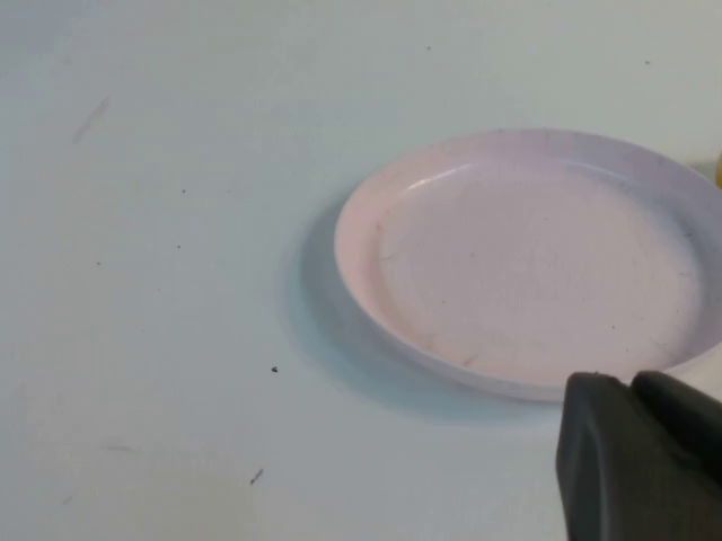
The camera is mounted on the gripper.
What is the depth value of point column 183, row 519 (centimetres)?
24.7
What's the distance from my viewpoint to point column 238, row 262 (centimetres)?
35.2
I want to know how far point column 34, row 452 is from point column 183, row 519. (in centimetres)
7.6
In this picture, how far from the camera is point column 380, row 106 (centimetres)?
46.0
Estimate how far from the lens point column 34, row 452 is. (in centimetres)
27.7
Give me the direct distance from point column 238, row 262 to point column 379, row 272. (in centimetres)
7.6
